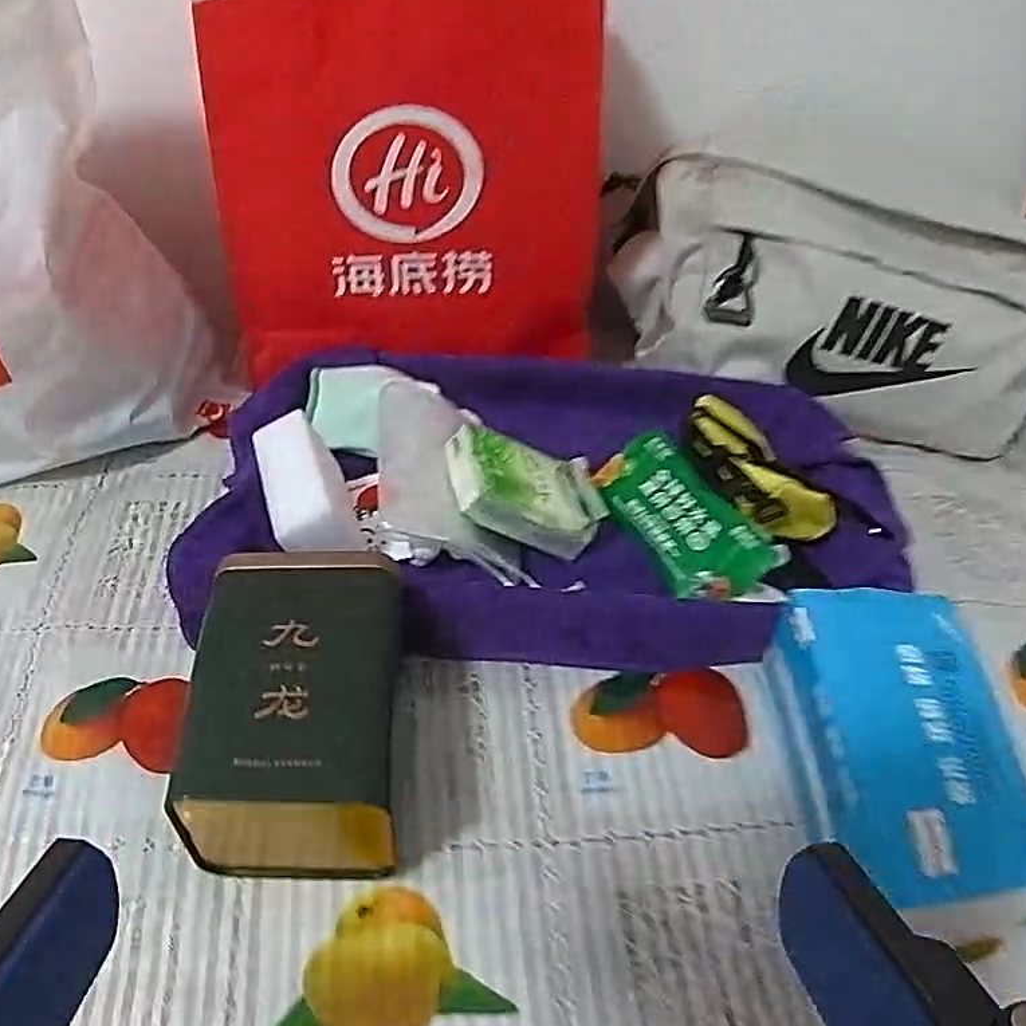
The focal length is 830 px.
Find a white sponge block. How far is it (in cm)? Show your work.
Pixel: (302, 480)
Endpoints: (265, 500), (341, 474)
Size in the image = √((341 - 265)² + (500 - 474)²) = 80 px
True size ≈ 3.8 cm
Depth = focal length × true size / size in the image = 830 × 3.8 / 80 = 39.4 cm
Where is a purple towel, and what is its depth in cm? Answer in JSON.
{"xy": [563, 408], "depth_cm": 51.1}
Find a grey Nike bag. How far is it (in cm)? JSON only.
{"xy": [832, 268], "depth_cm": 45.9}
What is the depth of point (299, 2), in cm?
34.4
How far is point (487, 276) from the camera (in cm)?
47.1
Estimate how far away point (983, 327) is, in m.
0.46
